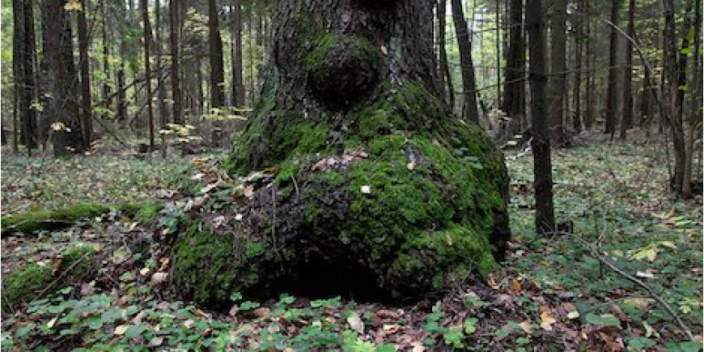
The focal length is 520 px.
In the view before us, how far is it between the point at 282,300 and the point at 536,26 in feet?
11.8

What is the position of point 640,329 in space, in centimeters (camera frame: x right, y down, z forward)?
(185, 99, 333)

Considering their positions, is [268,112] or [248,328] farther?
[268,112]

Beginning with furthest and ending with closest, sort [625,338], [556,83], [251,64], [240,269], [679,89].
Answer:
[251,64] → [556,83] → [679,89] → [240,269] → [625,338]

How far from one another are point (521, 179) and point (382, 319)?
22.1 feet

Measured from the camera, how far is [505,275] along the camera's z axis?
402 centimetres

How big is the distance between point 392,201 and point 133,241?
2610 millimetres

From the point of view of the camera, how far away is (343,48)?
4.69 metres

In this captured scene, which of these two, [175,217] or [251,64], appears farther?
[251,64]

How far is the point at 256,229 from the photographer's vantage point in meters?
4.25

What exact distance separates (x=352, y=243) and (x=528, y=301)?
1.34 metres

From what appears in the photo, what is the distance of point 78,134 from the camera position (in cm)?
1434

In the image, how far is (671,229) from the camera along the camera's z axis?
573 cm

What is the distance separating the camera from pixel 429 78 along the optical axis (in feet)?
17.9

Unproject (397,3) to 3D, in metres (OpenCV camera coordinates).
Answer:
(0.45, -1.70, 5.10)

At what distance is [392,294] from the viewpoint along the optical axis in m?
3.89

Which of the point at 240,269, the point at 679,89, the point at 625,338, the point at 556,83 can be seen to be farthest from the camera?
the point at 556,83

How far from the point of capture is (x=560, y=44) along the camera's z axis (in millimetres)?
14141

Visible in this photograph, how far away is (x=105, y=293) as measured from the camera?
4.40 m

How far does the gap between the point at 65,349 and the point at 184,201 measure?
1.74 metres

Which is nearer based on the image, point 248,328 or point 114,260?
point 248,328

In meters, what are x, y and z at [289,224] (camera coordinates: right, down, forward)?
(-0.51, 0.39, 4.18)

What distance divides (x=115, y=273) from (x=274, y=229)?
1621mm
